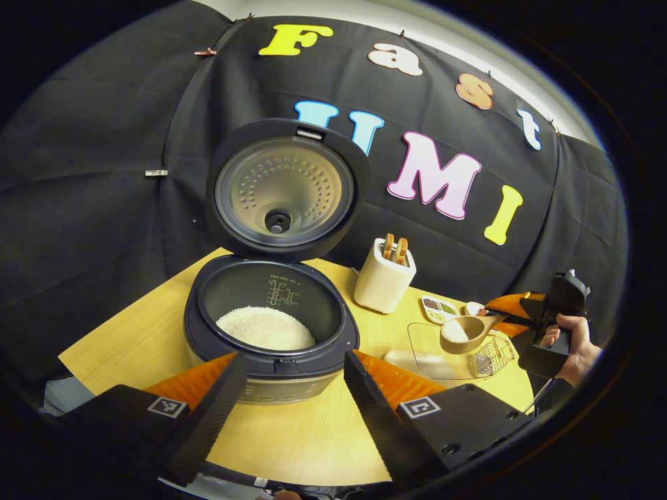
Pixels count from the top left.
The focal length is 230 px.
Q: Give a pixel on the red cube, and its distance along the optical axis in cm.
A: not found
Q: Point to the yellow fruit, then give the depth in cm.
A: not in this picture
Q: Can you tell if the spot at (x=310, y=413) is closer to the camera than the spot at (x=386, y=259)? Answer yes or no.
A: yes
Q: The rice cooker is how far from the camera?
A: around 34.6 cm
